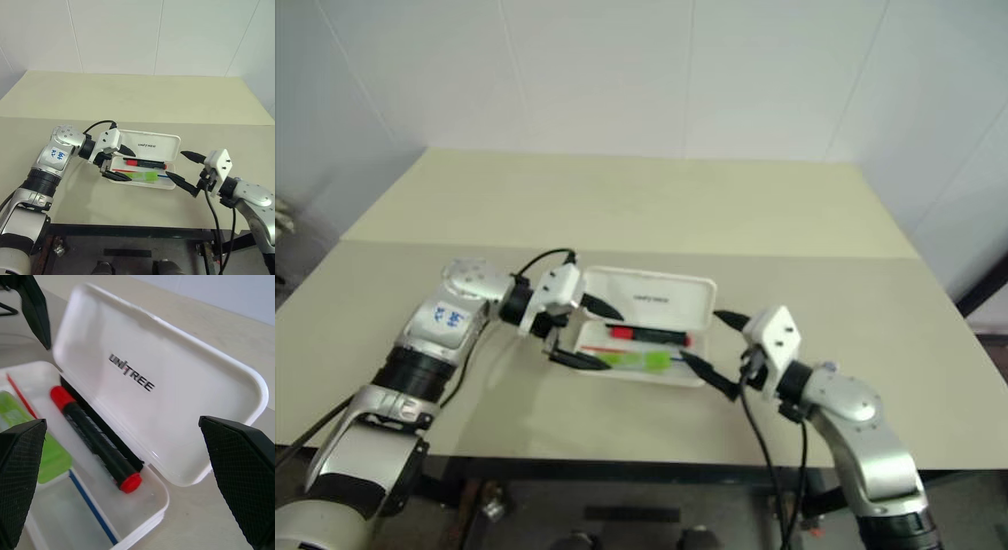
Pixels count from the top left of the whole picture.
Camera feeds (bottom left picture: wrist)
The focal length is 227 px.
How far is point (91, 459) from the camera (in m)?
0.18
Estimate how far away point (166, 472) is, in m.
0.17
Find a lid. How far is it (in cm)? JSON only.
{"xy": [165, 384], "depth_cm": 16.5}
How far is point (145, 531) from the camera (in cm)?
14.0
